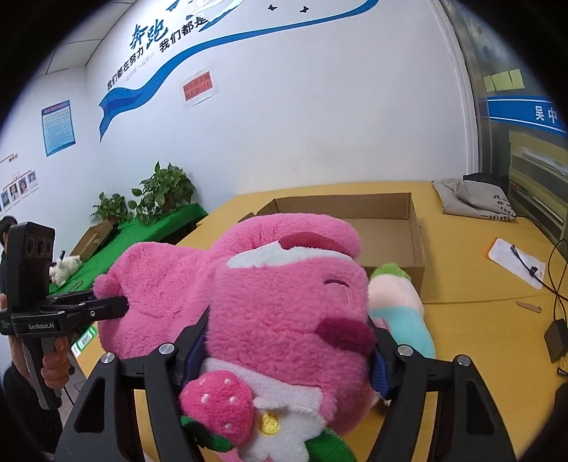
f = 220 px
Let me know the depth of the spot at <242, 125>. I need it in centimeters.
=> 104.2 cm
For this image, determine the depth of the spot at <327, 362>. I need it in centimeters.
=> 7.2 cm
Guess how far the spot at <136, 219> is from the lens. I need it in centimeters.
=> 159.1 cm
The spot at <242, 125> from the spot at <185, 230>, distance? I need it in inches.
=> 31.2 in
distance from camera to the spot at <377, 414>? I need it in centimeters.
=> 19.3 cm
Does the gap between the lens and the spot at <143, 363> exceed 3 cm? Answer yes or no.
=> yes
